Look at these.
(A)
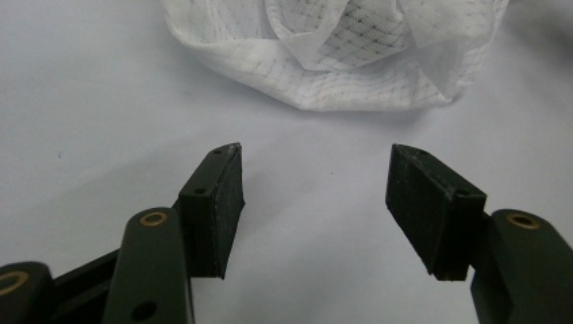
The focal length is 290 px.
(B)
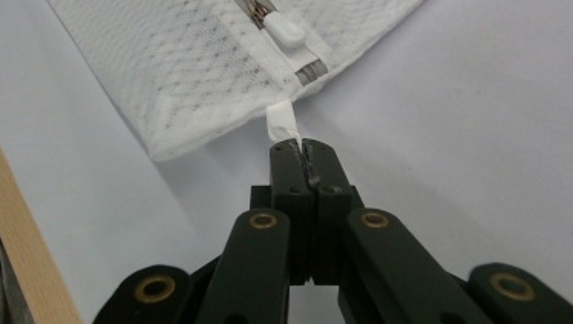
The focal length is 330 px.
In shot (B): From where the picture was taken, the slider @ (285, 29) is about 141 mm away.
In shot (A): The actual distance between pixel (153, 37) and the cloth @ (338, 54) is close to 95 mm.
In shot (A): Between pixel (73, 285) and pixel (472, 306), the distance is 169 mm.
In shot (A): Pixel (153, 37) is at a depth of 145 mm.
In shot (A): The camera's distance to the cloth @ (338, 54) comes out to 156 mm.
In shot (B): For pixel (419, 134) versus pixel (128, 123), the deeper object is pixel (128, 123).
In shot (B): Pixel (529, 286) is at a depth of 55 mm.
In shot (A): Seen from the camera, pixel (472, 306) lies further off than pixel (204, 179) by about 70 mm.
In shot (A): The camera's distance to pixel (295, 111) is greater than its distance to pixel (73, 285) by 96 mm.
